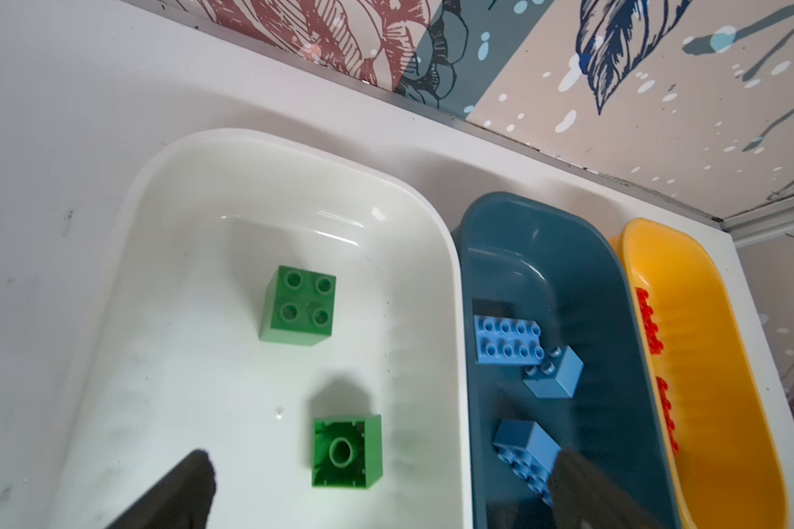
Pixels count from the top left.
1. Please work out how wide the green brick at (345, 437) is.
3.7 cm.
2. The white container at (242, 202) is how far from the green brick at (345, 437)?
13.8 cm.
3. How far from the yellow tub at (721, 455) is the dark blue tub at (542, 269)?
24.0 cm.
